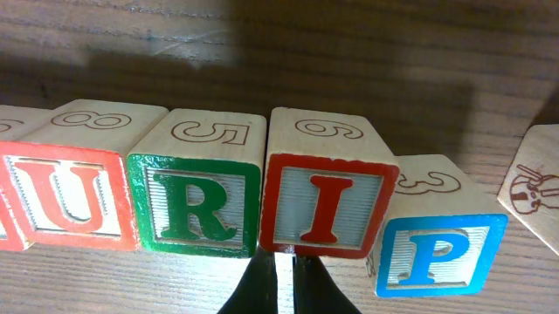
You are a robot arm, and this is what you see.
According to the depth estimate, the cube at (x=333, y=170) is 6.2cm from the camera.
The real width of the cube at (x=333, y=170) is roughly 2.9cm.
